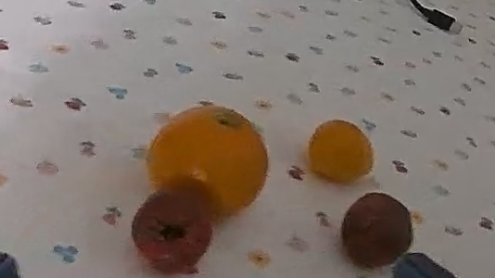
Of the large orange at x=214, y=146 and the small orange at x=337, y=146, the shallower in depth is the large orange.
For the small orange at x=337, y=146, the width is 26 millimetres.
